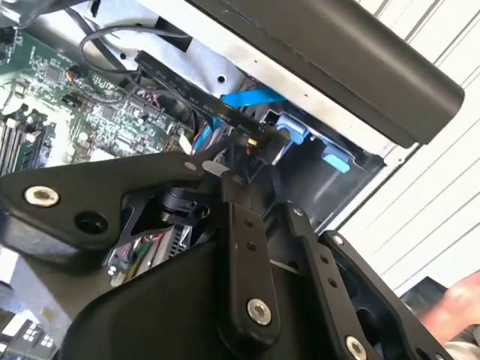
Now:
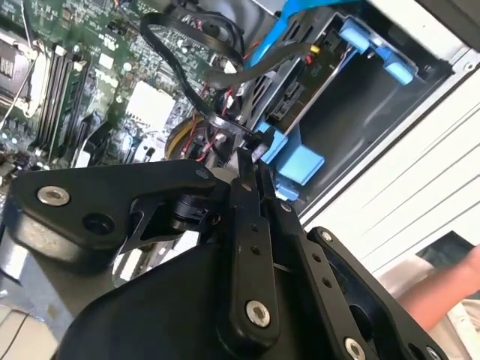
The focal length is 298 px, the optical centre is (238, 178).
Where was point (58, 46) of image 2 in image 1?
[9, 119]
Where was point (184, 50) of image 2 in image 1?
[141, 121]
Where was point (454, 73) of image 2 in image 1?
[386, 165]
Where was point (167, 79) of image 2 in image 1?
[125, 146]
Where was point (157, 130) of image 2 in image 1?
hidden
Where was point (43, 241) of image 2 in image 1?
moved
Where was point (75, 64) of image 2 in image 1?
[27, 135]
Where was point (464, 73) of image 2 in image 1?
[395, 166]
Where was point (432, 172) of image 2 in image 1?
[395, 226]
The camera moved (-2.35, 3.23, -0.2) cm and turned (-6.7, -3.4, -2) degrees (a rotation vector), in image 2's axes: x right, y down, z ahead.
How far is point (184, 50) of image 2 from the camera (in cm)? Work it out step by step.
Match in image 1: (141, 121)
Lens distortion: small
With the camera's turn undone = (141, 121) rotated by (6.7, 3.4, 2) degrees = (160, 82)
Parallax in y = 82 - 50 = 32 px
Pixels from centre = 82 - 178 = -96 px
Depth = (focal length * move down - pixels from centre * move ahead) / parallax = (298 * 3.23 - (-96) * (-0.2)) / 32 = (962.54 - 19.2) / 32 = 943.34 / 32 = 29.5 cm
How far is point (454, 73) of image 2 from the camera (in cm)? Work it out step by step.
Match in image 1: (386, 165)
Lens distortion: small
With the camera's turn undone = (386, 165) rotated by (6.7, 3.4, 2) degrees = (412, 134)
Parallax in y = 134 - 73 = 61 px
Pixels from centre = 134 - 178 = -44 px
Depth = (focal length * move down - pixels from centre * move ahead) / parallax = (298 * 3.23 - (-44) * (-0.2)) / 61 = (962.54 - 8.8) / 61 = 953.74 / 61 = 15.6 cm
